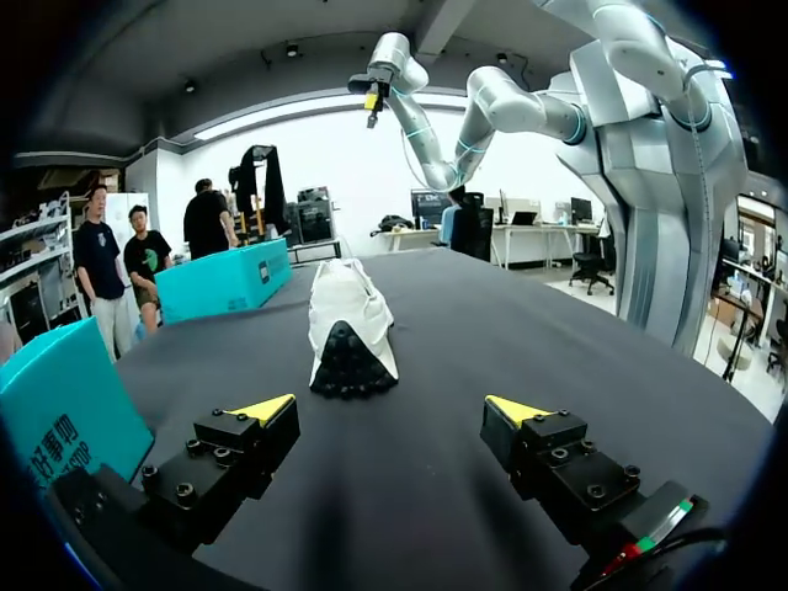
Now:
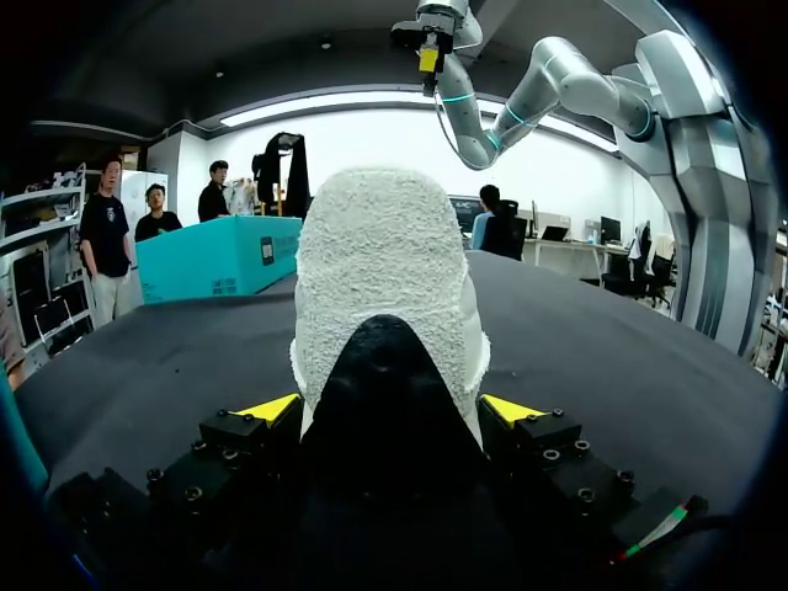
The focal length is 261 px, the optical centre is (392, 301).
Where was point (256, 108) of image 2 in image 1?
[228, 121]
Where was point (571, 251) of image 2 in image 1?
[542, 234]
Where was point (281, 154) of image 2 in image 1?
[256, 165]
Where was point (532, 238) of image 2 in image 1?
[502, 224]
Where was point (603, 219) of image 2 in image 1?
[574, 200]
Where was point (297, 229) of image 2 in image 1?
[284, 248]
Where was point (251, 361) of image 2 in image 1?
[276, 350]
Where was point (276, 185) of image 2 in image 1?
[254, 195]
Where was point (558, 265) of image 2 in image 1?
[530, 247]
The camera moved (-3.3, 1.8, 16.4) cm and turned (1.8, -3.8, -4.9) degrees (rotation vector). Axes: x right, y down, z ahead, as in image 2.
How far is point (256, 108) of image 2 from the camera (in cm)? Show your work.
In image 1: (228, 121)
Lens distortion: too large to triangulate
Depth ≈ 214.5 cm
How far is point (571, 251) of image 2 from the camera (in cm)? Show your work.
In image 1: (542, 234)
Lens distortion: too large to triangulate
Depth ≈ 313.0 cm
